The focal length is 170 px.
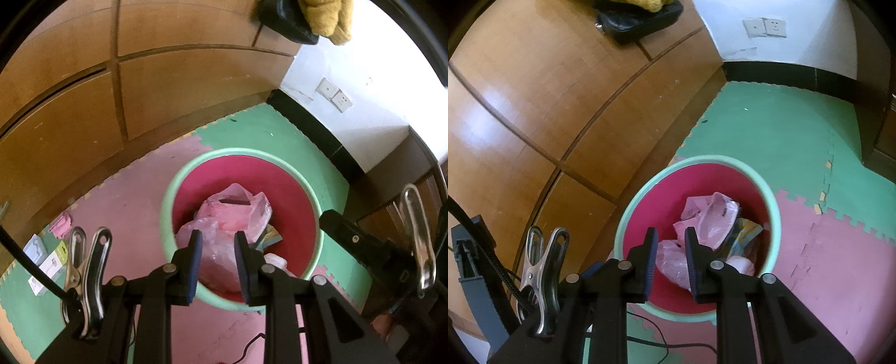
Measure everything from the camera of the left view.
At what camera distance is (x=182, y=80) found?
343mm

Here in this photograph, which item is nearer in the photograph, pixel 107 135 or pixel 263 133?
pixel 107 135

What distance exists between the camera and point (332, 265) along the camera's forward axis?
499 mm

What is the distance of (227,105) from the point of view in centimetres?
63.5

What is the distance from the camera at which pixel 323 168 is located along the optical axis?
741 millimetres

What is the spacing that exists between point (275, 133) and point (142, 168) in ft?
1.972

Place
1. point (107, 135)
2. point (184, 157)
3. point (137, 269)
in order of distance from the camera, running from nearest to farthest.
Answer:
1. point (107, 135)
2. point (137, 269)
3. point (184, 157)

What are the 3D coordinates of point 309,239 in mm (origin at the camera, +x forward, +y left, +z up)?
(250, -155, -82)

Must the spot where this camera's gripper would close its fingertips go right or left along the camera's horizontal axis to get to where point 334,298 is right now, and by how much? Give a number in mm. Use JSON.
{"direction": "right", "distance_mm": 54}

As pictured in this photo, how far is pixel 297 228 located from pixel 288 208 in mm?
43

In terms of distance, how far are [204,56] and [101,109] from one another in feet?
0.858

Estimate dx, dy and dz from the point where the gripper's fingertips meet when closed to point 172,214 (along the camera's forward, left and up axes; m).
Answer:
(0.072, 0.054, 0.006)

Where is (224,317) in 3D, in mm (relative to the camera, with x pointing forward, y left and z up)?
(356, -19, -328)

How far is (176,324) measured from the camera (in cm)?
32.1

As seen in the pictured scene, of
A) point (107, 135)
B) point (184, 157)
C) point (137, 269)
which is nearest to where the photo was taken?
point (107, 135)

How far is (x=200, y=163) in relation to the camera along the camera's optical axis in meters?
0.246

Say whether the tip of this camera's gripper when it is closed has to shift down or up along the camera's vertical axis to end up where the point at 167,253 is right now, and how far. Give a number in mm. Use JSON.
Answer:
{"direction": "down", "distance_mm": 33}

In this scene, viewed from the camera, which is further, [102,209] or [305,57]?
[305,57]

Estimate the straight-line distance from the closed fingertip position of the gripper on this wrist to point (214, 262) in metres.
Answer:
0.114

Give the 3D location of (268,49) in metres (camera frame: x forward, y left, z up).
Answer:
(0.426, -0.177, 0.489)

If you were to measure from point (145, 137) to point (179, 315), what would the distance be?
48.6cm

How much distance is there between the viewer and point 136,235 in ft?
1.321

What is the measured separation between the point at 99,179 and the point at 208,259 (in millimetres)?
409

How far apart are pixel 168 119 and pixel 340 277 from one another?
82.6cm

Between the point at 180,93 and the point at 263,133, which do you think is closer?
the point at 180,93

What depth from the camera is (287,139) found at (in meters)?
0.760

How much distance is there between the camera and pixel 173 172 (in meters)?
0.517
